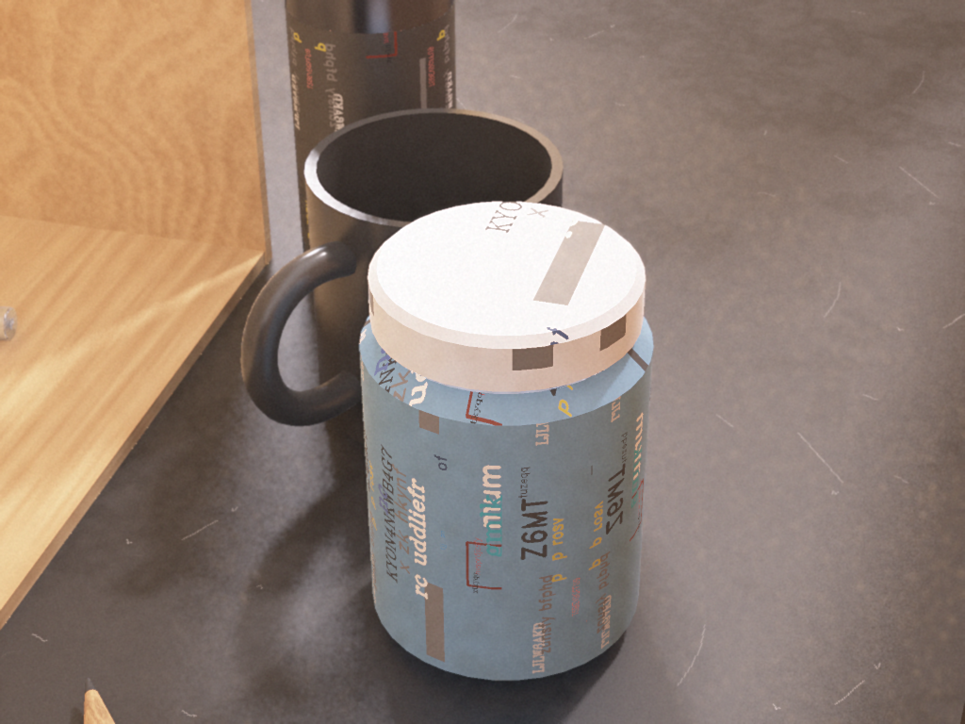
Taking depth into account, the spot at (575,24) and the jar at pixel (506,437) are 41.5 cm apart.
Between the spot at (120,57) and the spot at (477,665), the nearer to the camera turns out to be the spot at (477,665).
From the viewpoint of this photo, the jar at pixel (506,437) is 37.6 cm away.
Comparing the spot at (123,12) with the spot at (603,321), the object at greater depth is the spot at (123,12).
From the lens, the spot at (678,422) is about 51.2 cm away.
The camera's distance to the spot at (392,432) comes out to 39.0 cm.
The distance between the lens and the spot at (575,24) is 75.6 cm.
